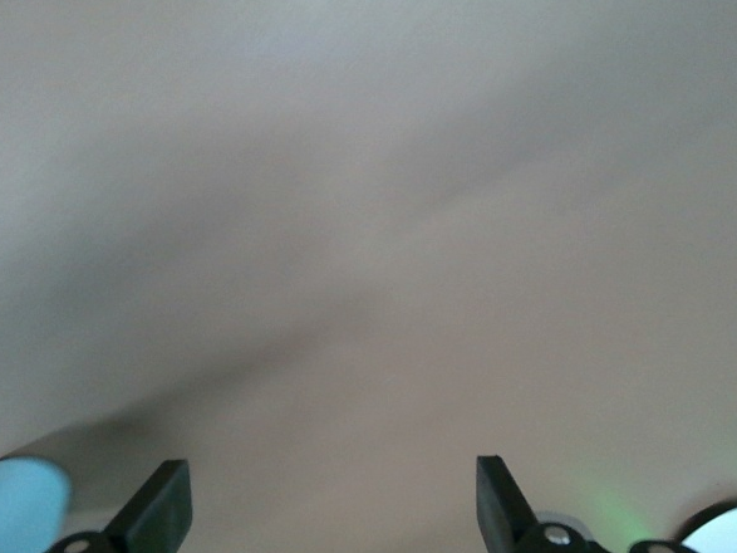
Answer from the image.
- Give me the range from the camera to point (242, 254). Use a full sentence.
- Point (242, 254) has a depth from the camera of 30.2cm.
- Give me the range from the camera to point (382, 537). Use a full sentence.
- Point (382, 537) has a depth from the camera of 42.4cm.
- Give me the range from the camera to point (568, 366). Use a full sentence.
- Point (568, 366) has a depth from the camera of 38.7cm.
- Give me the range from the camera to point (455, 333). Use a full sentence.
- Point (455, 333) has a depth from the camera of 35.5cm.
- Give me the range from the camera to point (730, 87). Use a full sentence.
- Point (730, 87) has a depth from the camera of 32.0cm.
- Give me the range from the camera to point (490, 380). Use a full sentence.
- Point (490, 380) has a depth from the camera of 37.8cm.
